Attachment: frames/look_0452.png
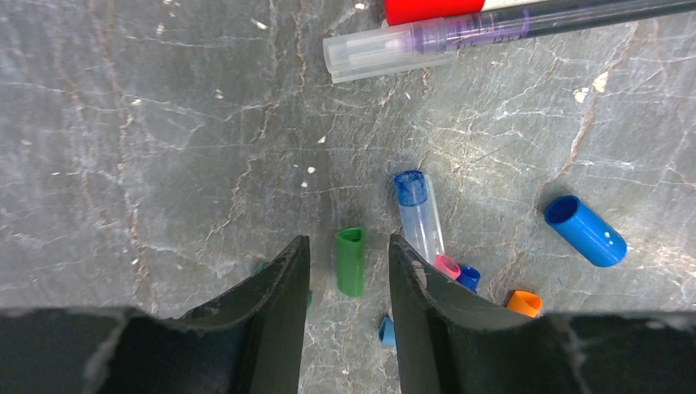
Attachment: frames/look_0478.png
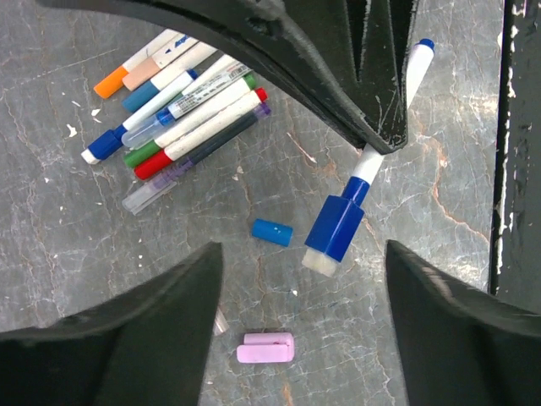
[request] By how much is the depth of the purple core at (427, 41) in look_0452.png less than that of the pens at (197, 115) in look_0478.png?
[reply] 17.5 centimeters
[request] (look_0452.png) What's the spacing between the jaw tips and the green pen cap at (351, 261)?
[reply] 1.0 centimeters
